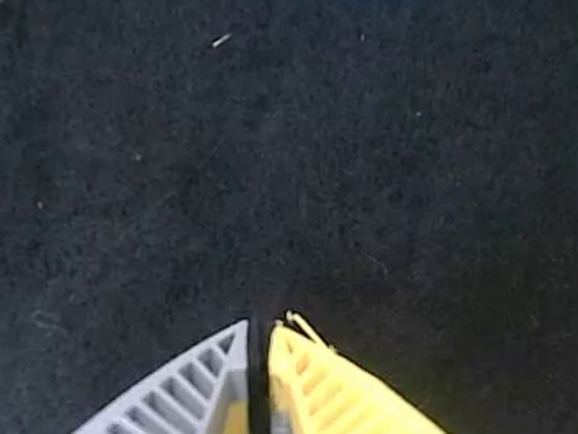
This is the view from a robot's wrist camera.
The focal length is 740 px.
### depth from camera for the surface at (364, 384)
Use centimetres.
The depth is 11.3 centimetres.

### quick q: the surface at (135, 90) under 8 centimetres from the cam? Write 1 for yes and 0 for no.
0

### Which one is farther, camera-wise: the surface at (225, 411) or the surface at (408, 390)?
That's the surface at (408, 390).

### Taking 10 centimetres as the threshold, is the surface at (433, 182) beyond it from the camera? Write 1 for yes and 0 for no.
1

